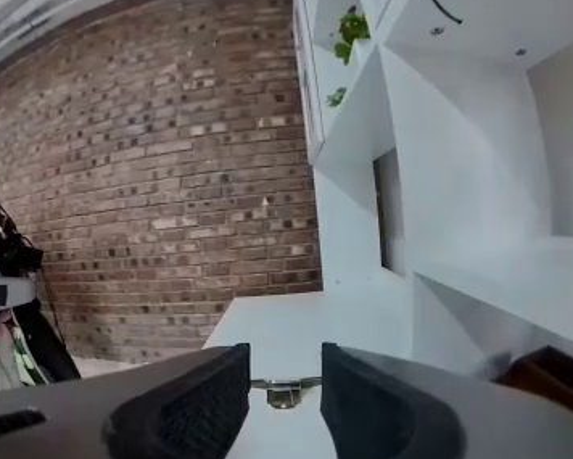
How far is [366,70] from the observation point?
28.9 cm

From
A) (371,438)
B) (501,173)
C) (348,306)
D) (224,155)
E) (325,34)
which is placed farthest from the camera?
(224,155)

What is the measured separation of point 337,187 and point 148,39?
1.243 m

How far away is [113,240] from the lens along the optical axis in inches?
40.87

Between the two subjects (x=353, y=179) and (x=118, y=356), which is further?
(x=118, y=356)

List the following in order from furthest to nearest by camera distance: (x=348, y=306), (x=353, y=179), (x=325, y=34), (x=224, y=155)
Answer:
1. (x=224, y=155)
2. (x=353, y=179)
3. (x=348, y=306)
4. (x=325, y=34)

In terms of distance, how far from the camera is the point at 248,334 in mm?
630

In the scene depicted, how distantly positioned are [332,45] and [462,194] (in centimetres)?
63.1

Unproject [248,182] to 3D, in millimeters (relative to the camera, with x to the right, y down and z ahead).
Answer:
(-164, -202, 1036)

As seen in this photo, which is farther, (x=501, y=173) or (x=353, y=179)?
(x=353, y=179)

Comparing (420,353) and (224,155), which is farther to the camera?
(224,155)

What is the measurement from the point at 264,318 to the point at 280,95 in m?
0.926

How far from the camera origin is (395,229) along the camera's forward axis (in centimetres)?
87.8

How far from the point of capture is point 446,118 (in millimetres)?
215

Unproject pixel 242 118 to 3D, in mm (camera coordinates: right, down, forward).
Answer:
(-198, -495, 1019)

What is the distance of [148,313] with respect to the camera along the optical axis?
1061 millimetres

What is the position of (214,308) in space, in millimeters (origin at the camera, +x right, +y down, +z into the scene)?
(-327, 362, 1064)

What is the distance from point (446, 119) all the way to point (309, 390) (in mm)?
450

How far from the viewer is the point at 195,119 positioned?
1.014 metres

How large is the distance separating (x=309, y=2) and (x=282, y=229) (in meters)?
0.853

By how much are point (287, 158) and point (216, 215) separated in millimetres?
395

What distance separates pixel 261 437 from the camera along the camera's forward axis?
0.941 feet

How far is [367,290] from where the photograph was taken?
0.879 metres
